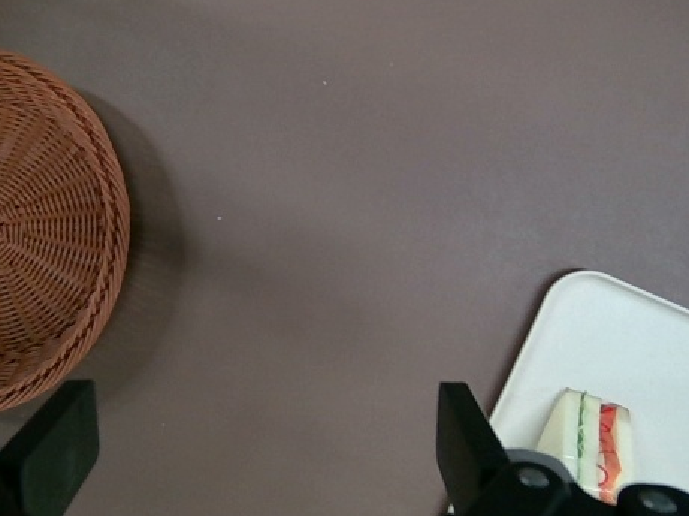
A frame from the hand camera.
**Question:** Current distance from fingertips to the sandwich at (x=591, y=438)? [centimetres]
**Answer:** ~34.8 centimetres.

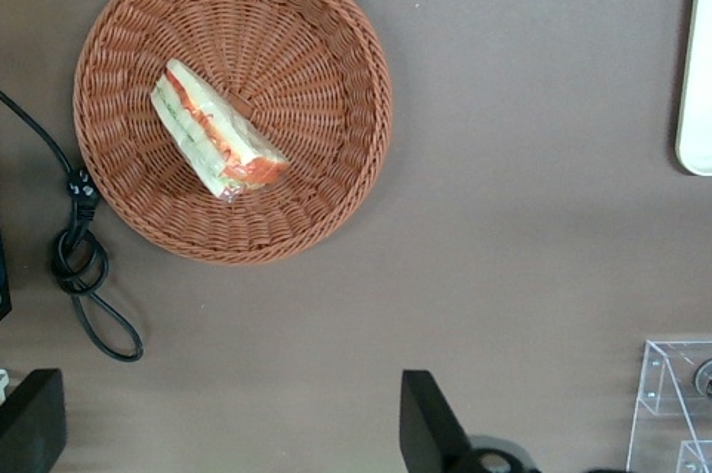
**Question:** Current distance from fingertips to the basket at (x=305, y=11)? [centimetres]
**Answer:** ~43.1 centimetres.

